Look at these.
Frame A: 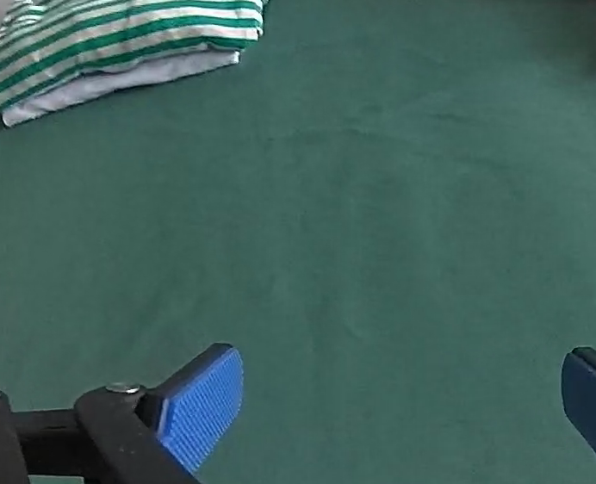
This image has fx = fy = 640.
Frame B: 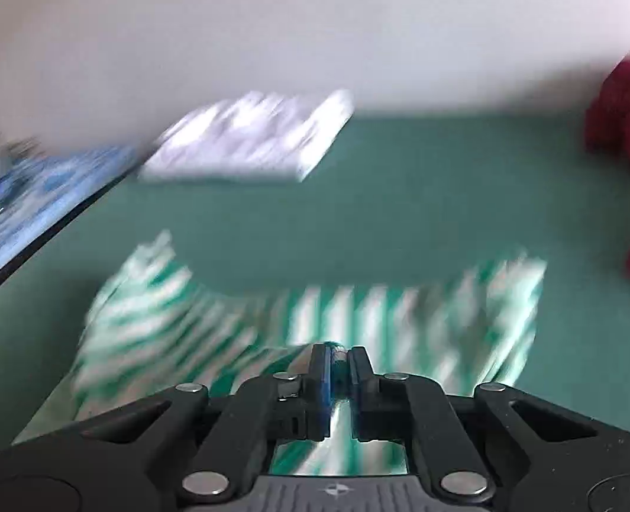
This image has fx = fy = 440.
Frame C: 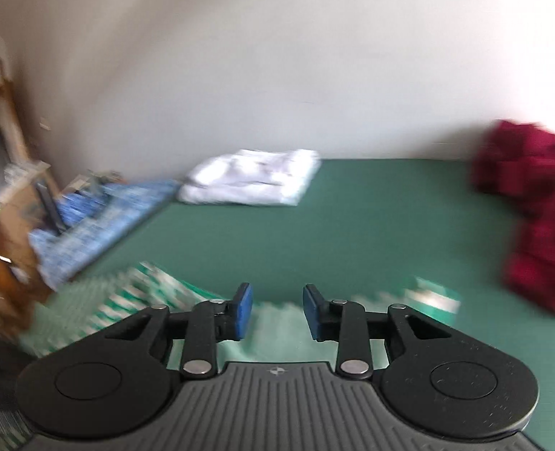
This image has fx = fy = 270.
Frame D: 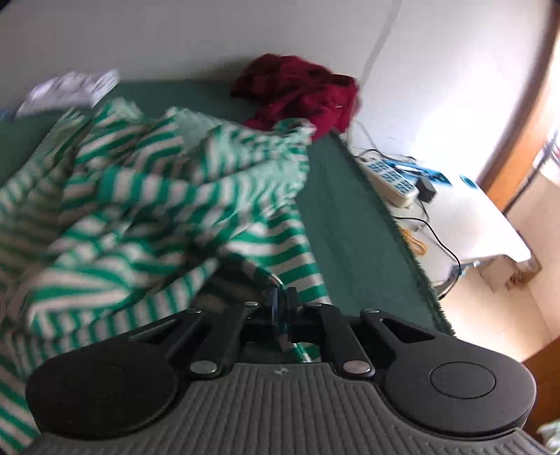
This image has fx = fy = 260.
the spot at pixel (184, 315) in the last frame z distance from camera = 8.3 cm
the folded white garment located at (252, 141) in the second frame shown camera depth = 52.5 cm
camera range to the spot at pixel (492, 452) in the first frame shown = 27.1 cm
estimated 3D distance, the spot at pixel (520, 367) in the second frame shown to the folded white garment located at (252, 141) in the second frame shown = 40.9 cm
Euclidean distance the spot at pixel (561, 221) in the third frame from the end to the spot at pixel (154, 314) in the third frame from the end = 35.0 cm
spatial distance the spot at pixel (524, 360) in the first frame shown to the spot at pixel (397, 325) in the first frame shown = 6.9 cm
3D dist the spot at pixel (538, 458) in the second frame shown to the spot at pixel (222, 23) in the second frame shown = 64.9 cm
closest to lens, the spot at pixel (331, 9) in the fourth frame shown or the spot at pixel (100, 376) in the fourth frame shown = The spot at pixel (100, 376) in the fourth frame shown
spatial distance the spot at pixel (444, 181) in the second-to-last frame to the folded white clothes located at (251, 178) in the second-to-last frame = 33.2 cm
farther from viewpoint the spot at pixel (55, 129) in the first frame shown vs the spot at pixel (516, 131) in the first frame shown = The spot at pixel (55, 129) in the first frame shown
